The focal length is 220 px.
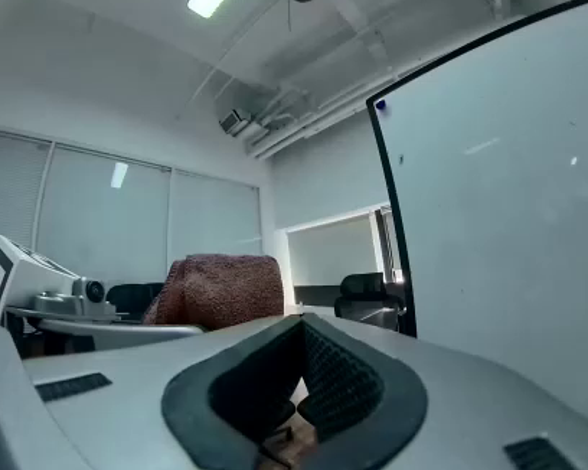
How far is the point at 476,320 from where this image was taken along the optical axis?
35.2cm

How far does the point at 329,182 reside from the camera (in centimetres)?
249.0

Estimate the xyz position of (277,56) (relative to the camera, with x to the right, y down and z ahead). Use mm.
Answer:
(-221, -2136, 2128)

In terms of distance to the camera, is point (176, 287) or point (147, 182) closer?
point (176, 287)

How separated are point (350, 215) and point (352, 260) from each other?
1.643 feet

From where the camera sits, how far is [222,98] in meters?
2.577

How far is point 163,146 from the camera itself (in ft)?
6.574

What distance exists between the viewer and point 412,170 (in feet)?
1.476

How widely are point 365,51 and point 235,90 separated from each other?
1.800 metres

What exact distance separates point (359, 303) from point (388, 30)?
2.773 metres

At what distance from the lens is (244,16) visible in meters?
1.537

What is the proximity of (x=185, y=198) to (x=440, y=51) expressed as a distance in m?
2.774

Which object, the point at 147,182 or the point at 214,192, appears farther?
the point at 214,192

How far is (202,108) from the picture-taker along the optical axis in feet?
7.768

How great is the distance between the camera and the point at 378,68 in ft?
6.385

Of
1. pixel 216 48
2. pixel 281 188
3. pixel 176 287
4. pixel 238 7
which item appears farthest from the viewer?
pixel 281 188

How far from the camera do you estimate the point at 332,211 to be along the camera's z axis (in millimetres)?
2481

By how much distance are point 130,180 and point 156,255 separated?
759mm

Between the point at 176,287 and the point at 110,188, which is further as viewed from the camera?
the point at 110,188

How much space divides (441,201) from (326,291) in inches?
90.75

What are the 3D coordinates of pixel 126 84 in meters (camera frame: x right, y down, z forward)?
(-1.807, -1.525, 1.655)

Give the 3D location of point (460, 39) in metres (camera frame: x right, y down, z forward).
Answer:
(1.332, -1.518, 1.049)

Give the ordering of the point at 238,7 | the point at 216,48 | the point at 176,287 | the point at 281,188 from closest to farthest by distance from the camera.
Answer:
1. the point at 176,287
2. the point at 238,7
3. the point at 216,48
4. the point at 281,188
